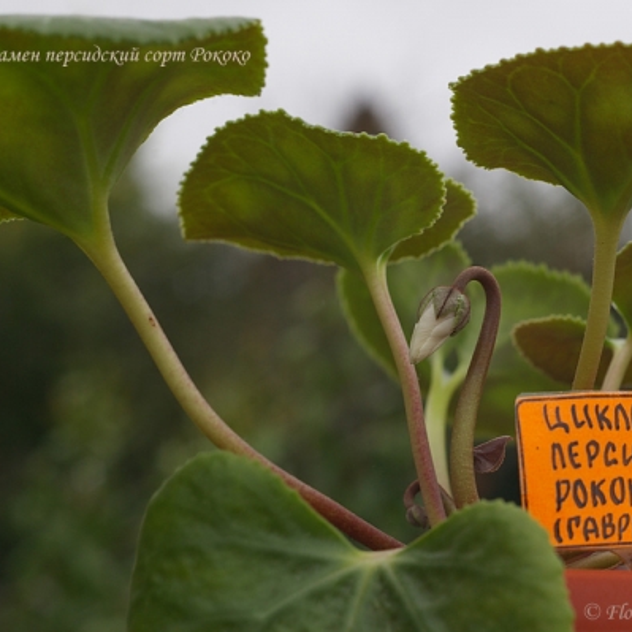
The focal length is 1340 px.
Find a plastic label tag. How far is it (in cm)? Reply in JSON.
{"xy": [628, 469], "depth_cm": 18.1}
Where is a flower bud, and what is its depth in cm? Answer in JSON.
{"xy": [437, 320], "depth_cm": 18.9}
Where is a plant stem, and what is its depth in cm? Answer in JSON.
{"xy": [197, 399], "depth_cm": 19.1}
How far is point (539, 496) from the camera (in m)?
0.180
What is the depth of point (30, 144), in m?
0.180
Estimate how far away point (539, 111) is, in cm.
18.3
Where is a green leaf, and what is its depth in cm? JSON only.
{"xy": [623, 118], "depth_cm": 18.0}
